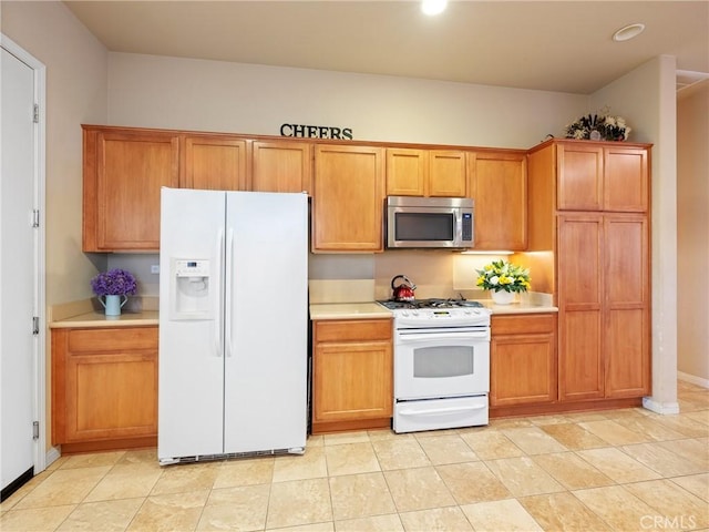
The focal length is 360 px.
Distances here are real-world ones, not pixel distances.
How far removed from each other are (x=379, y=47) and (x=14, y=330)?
10.4 ft

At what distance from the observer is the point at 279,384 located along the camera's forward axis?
2.40 m

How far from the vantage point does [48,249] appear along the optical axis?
2293mm

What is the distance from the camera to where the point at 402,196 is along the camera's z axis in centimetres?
304

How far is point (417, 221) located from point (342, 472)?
6.43 ft

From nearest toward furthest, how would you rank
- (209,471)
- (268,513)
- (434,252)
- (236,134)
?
(268,513), (209,471), (236,134), (434,252)

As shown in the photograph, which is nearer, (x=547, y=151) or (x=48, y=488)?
(x=48, y=488)

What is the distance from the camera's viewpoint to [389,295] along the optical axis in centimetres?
344

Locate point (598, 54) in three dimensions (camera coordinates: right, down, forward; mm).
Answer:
(2067, -1786, 3035)

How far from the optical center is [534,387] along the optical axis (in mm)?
2988

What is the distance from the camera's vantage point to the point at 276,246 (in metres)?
2.39

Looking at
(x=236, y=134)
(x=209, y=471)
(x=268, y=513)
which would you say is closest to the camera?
(x=268, y=513)

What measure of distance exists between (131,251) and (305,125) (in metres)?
1.81

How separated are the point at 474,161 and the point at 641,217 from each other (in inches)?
60.5

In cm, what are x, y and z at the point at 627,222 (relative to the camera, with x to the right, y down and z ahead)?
(238, -38, 312)

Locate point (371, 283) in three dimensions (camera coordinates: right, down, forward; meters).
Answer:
(0.16, 0.16, 3.40)

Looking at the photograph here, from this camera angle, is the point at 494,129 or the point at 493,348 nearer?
the point at 493,348

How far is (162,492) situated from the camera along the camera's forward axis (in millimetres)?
2037

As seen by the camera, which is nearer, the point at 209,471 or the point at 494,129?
the point at 209,471

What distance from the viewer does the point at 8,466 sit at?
6.55 ft

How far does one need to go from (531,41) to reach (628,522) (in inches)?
127

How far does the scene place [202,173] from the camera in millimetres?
2818

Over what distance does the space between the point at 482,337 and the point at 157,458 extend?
2.47 metres
